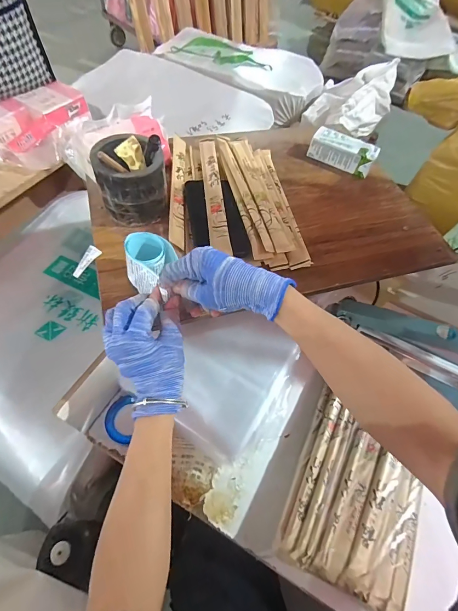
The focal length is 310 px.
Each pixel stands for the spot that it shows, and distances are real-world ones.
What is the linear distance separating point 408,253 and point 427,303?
7.18 inches

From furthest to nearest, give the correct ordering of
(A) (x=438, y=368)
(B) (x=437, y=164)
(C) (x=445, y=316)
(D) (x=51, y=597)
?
(B) (x=437, y=164) → (C) (x=445, y=316) → (A) (x=438, y=368) → (D) (x=51, y=597)

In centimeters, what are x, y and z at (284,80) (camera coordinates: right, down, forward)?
(26.5, -107.1, 150.2)

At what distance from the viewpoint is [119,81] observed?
1.35m

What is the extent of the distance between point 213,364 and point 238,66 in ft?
5.44

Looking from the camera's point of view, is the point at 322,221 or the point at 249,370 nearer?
the point at 249,370

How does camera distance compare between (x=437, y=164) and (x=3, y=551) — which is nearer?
(x=3, y=551)

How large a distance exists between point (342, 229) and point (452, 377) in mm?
281

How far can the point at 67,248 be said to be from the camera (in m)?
0.82

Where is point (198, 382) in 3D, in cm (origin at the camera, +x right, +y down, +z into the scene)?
(-4.5, 11.3, 46.1)

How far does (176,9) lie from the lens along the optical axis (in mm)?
2105

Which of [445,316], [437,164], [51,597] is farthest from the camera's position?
[437,164]

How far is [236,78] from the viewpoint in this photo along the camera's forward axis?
4.959 ft

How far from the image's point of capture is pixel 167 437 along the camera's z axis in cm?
33.8

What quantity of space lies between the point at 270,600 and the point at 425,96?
167.2 centimetres

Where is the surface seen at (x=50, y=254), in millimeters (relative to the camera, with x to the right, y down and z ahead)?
(-452, -129, 798)

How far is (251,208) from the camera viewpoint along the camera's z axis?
1.599 feet

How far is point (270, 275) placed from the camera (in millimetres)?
317

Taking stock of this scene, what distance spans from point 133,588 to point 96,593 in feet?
0.11

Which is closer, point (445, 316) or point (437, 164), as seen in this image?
point (445, 316)

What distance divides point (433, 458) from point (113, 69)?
183.8 cm

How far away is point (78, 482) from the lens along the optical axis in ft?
1.87

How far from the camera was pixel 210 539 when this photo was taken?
16.58 inches
